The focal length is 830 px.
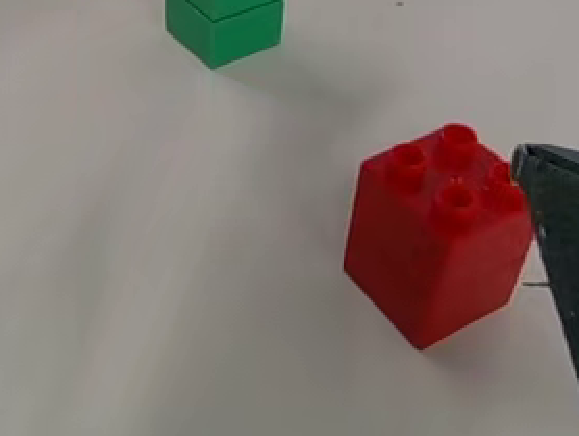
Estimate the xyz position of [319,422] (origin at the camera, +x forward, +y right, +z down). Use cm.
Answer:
(19.2, 0.6, 4.5)

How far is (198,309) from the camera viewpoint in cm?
21.2

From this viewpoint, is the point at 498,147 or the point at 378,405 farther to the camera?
the point at 498,147

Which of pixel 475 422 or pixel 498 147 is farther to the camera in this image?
pixel 498 147

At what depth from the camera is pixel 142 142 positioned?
257 mm

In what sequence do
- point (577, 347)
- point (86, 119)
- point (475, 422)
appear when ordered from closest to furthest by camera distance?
point (577, 347) < point (475, 422) < point (86, 119)

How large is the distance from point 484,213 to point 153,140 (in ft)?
0.369

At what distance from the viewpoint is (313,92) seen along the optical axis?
11.11 inches

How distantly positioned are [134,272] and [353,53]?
13.0cm

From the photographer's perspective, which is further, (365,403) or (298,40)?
(298,40)

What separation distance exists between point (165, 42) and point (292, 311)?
0.429ft

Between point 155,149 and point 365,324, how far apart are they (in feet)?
0.287

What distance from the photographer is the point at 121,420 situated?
0.188 meters

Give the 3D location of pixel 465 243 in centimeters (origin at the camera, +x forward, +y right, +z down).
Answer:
(18.7, 3.8, 0.5)

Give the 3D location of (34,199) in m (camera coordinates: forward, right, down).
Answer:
(0.235, -0.074, -0.005)

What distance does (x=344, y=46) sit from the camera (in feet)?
1.000

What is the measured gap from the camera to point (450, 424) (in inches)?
7.64

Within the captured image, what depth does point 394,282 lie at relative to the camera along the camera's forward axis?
0.207 meters

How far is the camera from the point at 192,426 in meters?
0.188

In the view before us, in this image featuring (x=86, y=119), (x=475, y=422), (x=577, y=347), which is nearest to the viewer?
(x=577, y=347)

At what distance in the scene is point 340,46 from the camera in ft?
0.999

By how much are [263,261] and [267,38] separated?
0.345 ft

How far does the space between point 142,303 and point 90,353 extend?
19 millimetres
